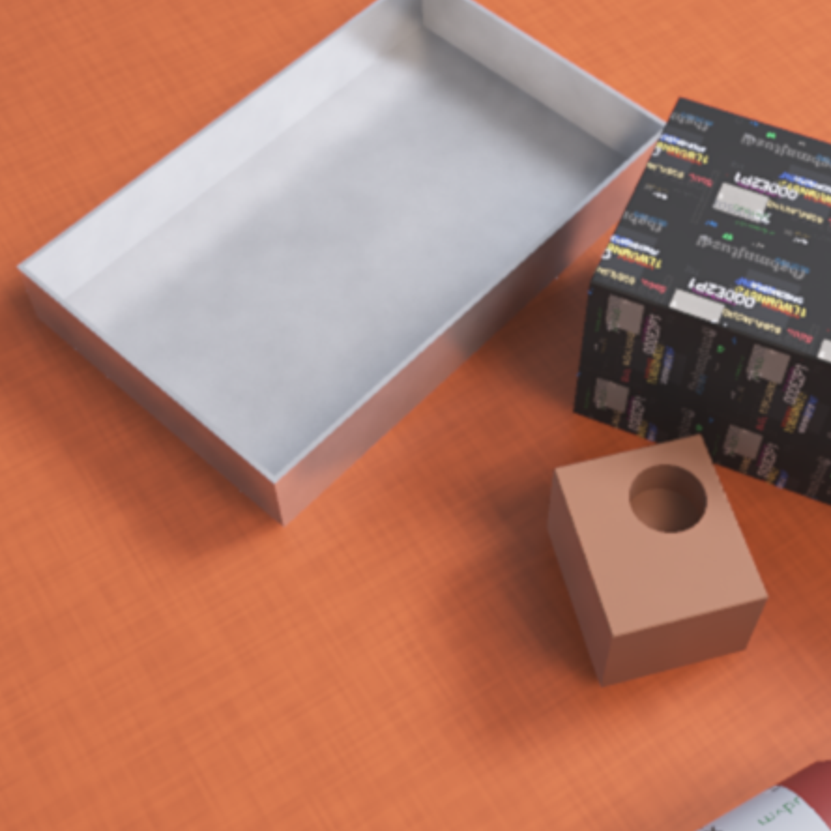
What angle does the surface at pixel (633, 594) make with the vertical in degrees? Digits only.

90

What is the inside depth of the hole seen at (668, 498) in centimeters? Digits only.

1.8

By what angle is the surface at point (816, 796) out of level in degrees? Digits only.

33

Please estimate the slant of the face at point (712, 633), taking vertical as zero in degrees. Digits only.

0

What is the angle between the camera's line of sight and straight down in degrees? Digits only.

32

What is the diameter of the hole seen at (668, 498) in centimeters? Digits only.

2.8

